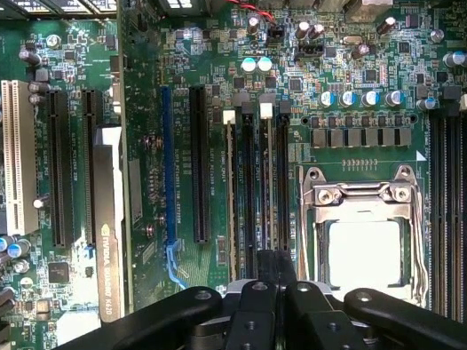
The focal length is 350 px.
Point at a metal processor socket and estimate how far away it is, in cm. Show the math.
Position in the image: (363, 239)
Edges: (314, 237), (421, 234)
Apparent span = √((421 - 314)² + (237 - 234)²) = 107 px
True span ≈ 6.6 cm
Depth = focal length × true span / apparent span = 350 × 6.6 / 107 = 21.6 cm
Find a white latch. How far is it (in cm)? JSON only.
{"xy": [265, 110], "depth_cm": 19.0}
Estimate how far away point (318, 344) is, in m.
0.08
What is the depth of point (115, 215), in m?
0.14
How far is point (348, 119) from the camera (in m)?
0.21
